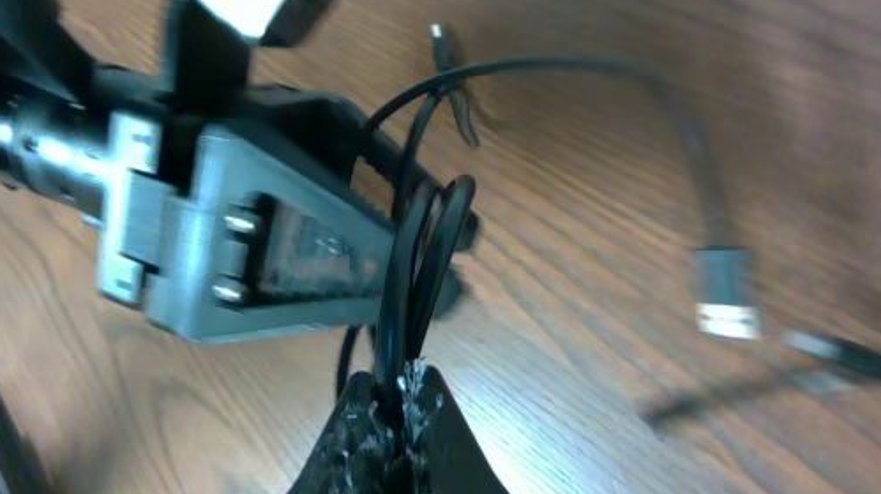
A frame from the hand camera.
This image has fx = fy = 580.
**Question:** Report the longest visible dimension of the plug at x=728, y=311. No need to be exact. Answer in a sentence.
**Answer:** I'd put the plug at x=728, y=311 at 4 cm.

